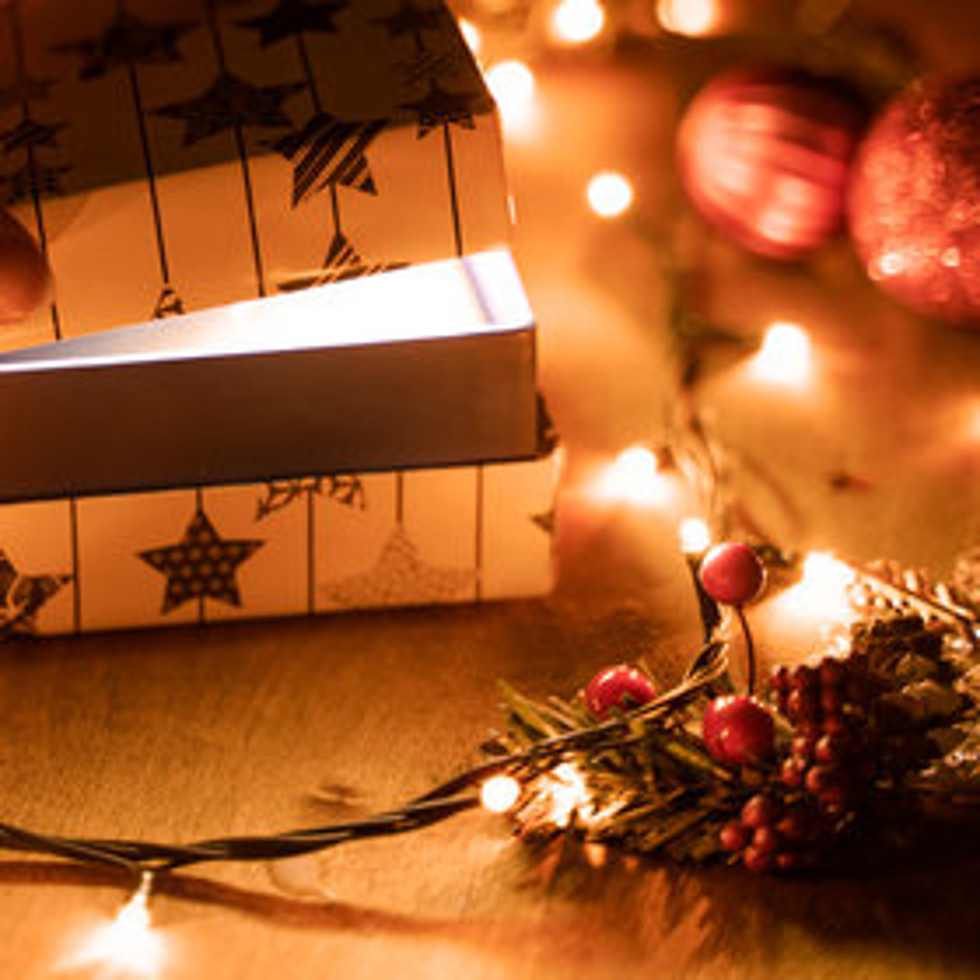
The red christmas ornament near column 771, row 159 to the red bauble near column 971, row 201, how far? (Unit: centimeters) 6.4
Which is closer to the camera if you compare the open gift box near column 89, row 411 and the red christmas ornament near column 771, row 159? open gift box
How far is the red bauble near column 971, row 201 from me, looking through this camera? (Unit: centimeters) 63.8
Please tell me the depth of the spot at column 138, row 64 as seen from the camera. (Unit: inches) 24.1
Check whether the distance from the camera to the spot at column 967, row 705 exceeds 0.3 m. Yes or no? yes
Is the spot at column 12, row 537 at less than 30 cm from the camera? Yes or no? no
